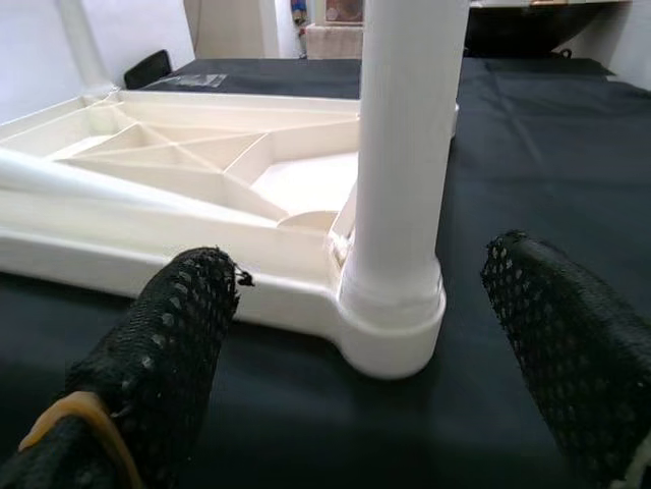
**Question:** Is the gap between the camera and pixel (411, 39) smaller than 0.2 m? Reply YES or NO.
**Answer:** YES

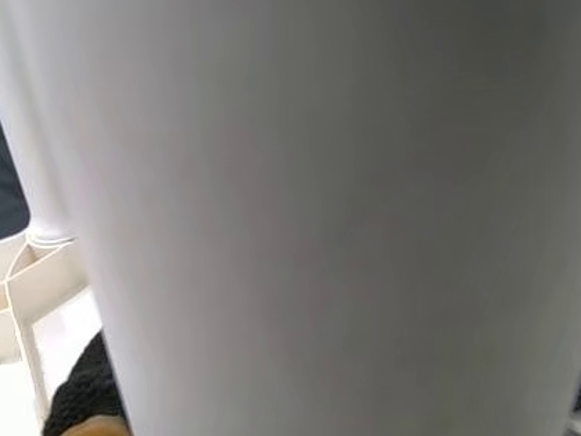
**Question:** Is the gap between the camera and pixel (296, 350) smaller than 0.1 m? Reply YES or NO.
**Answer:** YES

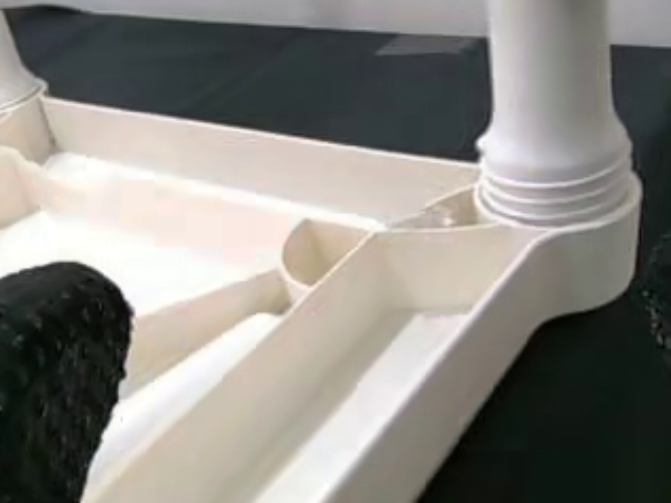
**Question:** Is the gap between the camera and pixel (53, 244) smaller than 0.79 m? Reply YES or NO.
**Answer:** YES

